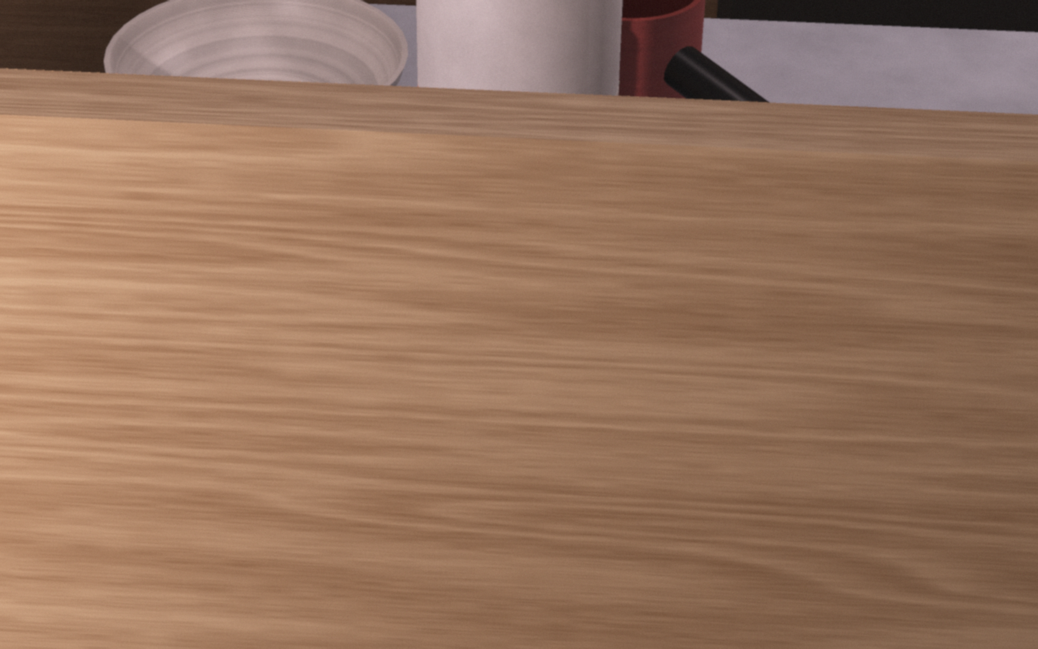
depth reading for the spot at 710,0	3.2 m
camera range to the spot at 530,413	0.5 m
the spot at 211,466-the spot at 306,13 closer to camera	The spot at 211,466
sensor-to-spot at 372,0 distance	3.2 m
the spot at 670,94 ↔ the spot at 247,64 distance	0.3 m
